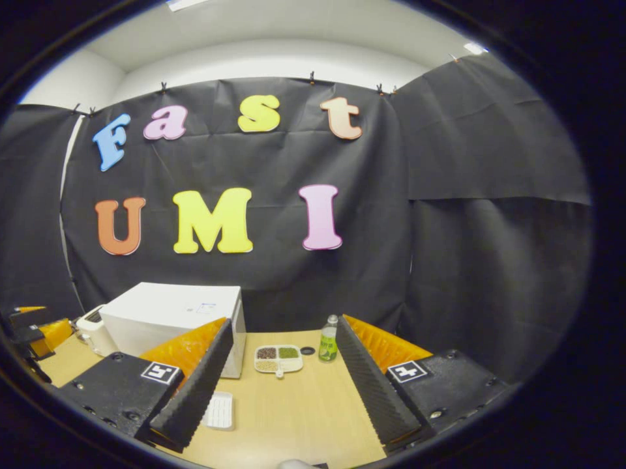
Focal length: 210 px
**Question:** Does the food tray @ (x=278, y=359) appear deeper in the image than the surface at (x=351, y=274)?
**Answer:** No

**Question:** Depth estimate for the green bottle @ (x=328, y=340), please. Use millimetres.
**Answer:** About 553 millimetres

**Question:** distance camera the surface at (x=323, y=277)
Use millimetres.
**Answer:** About 894 millimetres

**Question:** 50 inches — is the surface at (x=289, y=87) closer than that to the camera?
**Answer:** Yes

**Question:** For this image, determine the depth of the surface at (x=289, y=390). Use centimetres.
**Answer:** About 43 centimetres

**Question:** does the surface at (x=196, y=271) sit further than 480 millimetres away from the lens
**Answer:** Yes

